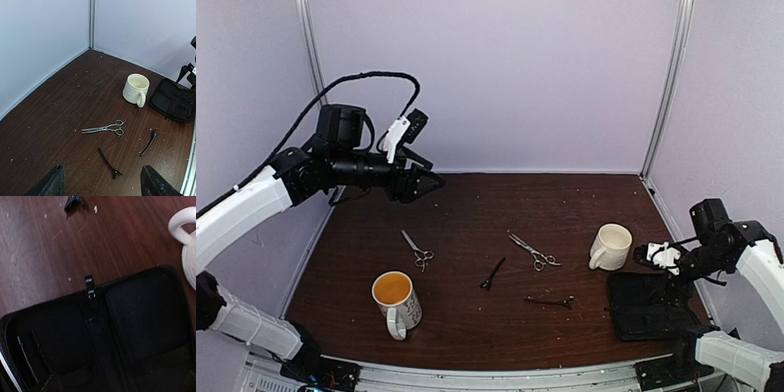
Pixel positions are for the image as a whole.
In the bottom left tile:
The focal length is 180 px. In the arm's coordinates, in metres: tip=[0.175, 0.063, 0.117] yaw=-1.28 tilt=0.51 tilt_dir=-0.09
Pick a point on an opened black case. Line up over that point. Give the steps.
Opened black case: at (107, 338)
Where the gripper would land: (105, 346)
Error right in the image ~ 0.004 m
Error up in the image ~ 0.008 m
Image right, in the arm's axes = (cos(yaw), sin(yaw)) = (cos(-1.28), sin(-1.28)) = (0.287, -0.958)
Image up, in the arm's axes = (-sin(yaw), cos(yaw)) = (0.958, 0.287)
Move = error right * image right + error up * image up = 0.004 * (0.287, -0.958) + 0.008 * (0.958, 0.287) = (0.009, -0.002) m
Target = tip + move = (0.175, 0.063) + (0.009, -0.002) = (0.184, 0.061) m
Distance to move = sqrt(0.009**2 + (-0.002)**2) = 0.009 m
Lined up before the move (within 0.02 m)? 0.009 < 0.02, so yes
